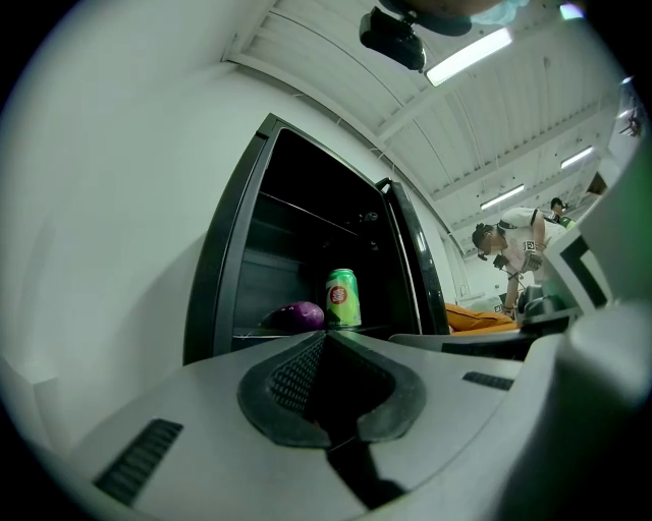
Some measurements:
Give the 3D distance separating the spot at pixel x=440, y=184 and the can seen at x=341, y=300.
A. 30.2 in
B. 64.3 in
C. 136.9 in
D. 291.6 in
C

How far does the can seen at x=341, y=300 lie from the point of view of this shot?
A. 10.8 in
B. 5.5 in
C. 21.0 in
A

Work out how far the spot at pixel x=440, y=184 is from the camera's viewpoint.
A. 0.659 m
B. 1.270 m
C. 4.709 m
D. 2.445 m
D

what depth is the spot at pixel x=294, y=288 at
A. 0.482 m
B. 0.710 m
A

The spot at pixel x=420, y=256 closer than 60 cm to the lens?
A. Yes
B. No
A

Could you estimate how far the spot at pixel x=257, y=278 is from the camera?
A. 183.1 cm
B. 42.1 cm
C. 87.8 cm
B

